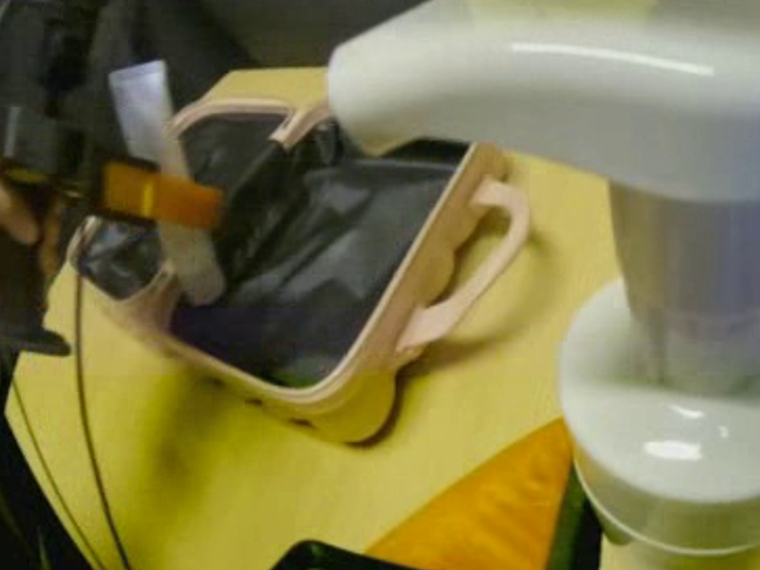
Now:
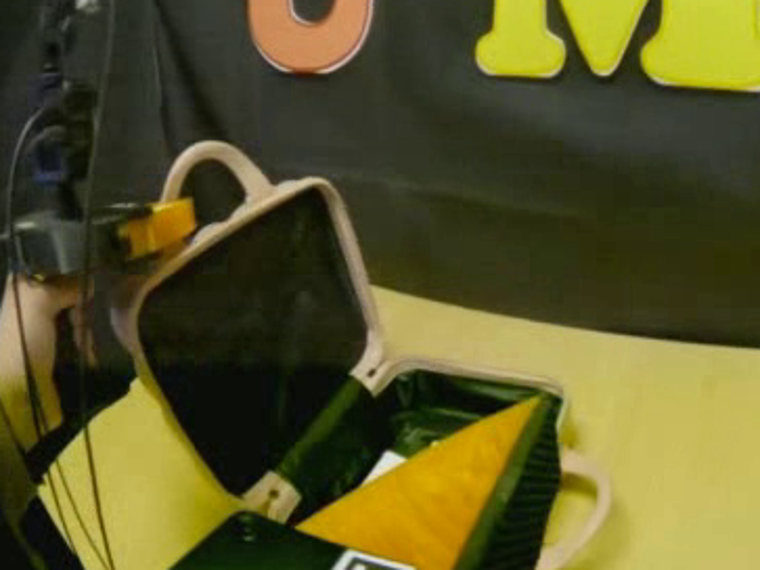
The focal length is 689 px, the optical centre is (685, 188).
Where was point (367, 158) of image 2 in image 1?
out of view
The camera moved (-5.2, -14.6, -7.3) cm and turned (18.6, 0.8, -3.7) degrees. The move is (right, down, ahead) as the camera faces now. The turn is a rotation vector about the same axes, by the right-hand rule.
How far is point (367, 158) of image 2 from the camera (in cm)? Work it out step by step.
Same point in image 1: out of view, so can't triangulate
Estimated depth ~ 86.8 cm
